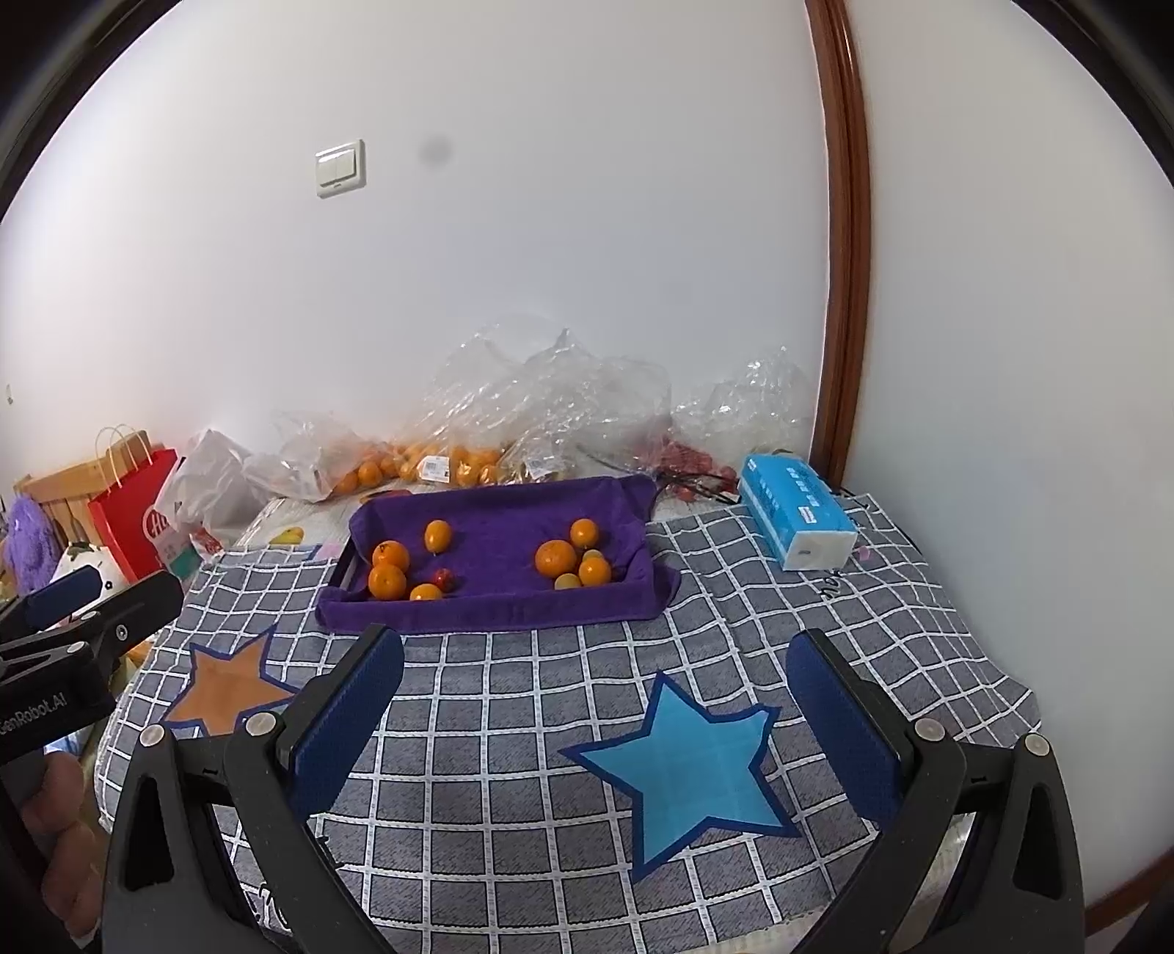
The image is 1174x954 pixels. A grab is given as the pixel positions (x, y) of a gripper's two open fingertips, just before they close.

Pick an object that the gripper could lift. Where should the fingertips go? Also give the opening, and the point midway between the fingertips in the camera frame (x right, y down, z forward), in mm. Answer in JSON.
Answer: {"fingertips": [[418, 550], [461, 538]], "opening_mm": 53, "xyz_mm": [-182, 51, 504]}

